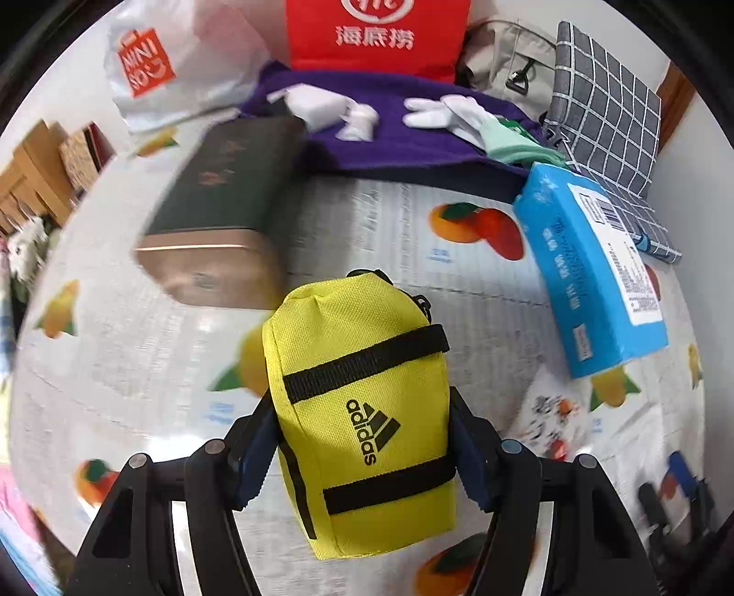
Question: Tell me how far into the scene the point at (350, 124) sits, measured from the camera. A rough figure will do.
Answer: 21 cm

Question: Guess how far the point at (506, 135) is from the lens. A rough figure will do.
Answer: 18 cm

Question: Could you check if the point at (276, 506) is closer to the camera than 8.4 cm? Yes or no?
Answer: No

Question: need distance the point at (231, 139) to the point at (531, 164)
A rough figure will do.
Answer: 22 cm

Question: How much farther away does the point at (531, 164) sit than the point at (231, 139)? A rough figure will do.
Answer: 3 cm

Question: Determine the distance from the point at (350, 124) to the point at (506, 135). A rough figure will do.
Answer: 14 cm

